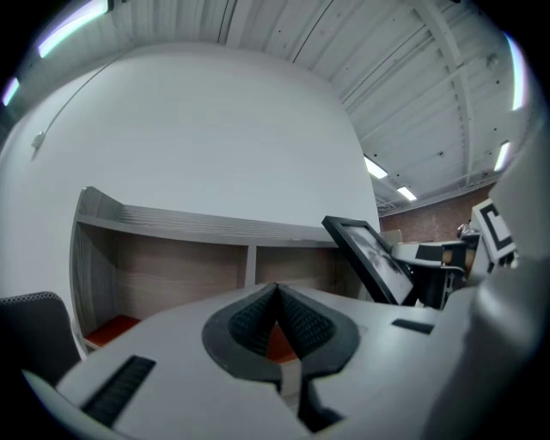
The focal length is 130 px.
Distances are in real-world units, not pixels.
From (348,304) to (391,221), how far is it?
5.847 m

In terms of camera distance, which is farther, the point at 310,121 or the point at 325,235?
the point at 310,121

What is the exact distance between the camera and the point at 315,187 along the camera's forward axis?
42.5 cm

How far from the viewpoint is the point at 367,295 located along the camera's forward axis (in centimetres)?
27.0

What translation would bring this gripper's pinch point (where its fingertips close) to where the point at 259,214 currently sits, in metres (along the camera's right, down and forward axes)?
(-0.045, -0.067, 0.221)

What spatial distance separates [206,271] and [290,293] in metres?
0.242

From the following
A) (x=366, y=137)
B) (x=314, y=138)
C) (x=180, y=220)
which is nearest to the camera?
(x=180, y=220)

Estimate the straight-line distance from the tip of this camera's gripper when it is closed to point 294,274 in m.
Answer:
0.244

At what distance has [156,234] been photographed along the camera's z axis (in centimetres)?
13.4

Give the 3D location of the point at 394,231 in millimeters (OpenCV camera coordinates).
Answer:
(479, 47, 409)

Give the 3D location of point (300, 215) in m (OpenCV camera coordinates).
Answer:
(0.077, -0.013, 0.377)

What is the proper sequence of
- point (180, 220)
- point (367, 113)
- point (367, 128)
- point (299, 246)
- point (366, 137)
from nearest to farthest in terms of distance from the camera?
point (299, 246) → point (180, 220) → point (367, 113) → point (367, 128) → point (366, 137)

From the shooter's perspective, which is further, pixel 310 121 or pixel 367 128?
pixel 367 128

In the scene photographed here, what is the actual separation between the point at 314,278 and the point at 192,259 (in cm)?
32.5

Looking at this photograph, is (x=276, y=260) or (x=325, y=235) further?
(x=325, y=235)

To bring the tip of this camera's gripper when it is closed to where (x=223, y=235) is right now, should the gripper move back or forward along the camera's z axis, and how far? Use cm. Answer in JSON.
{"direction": "forward", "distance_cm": 5.8}

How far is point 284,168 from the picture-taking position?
39.4 centimetres

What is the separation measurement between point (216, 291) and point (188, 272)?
0.074 m

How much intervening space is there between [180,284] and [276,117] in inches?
24.78

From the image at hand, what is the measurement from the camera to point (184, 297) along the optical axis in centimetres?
22.6

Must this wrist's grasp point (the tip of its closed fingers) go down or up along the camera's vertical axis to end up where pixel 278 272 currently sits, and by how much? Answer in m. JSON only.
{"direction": "down", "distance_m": 0.082}

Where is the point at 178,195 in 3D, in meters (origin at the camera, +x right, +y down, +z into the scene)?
(-0.228, -0.058, 0.265)

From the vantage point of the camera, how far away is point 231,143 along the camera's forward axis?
0.345m

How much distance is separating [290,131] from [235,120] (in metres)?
0.210

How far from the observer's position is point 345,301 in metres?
0.068

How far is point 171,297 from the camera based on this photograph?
0.215 metres

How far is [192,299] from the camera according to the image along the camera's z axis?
23.1 centimetres
